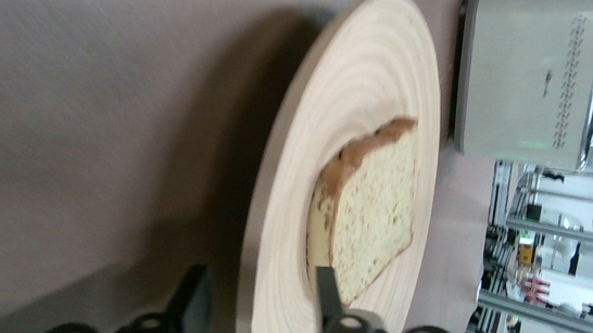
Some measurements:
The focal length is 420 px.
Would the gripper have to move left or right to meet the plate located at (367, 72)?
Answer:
Right
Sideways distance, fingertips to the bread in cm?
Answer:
5.6 centimeters right
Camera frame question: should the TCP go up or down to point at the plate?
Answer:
Up
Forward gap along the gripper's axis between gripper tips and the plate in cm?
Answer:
11.4 centimeters
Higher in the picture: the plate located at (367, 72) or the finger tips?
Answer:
The plate located at (367, 72)
